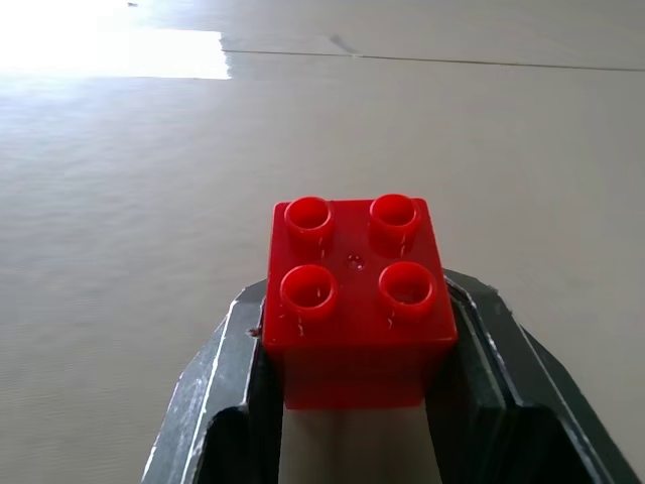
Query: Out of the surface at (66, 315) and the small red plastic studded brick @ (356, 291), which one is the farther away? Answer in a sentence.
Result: Between the surface at (66, 315) and the small red plastic studded brick @ (356, 291), the object deeper in the scene is the surface at (66, 315).
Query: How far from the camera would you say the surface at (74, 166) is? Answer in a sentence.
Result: Relative to the camera, the surface at (74, 166) sits at a depth of 14.5 centimetres.
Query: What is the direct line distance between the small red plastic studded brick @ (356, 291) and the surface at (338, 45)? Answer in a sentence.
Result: Taking depth into account, the small red plastic studded brick @ (356, 291) and the surface at (338, 45) are 18.7 centimetres apart.
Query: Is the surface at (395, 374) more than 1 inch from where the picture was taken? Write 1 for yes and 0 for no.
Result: 1
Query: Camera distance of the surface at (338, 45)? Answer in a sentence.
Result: The surface at (338, 45) appears at a camera distance of 21.6 centimetres.
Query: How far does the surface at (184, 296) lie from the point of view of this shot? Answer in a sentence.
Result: Looking through the camera, the surface at (184, 296) is about 11.0 centimetres away.
